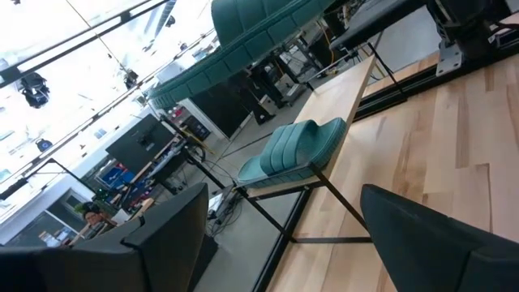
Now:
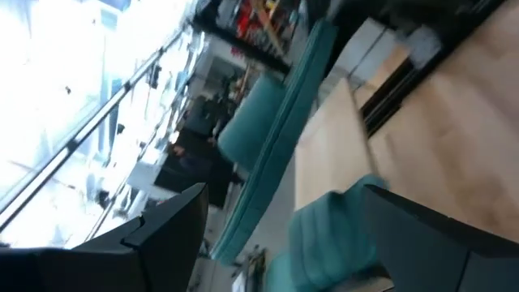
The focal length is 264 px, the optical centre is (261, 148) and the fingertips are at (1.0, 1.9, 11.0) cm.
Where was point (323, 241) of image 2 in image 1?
[289, 145]
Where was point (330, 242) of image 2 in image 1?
[293, 147]
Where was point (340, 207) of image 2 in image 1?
[313, 134]
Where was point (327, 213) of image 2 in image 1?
[300, 131]
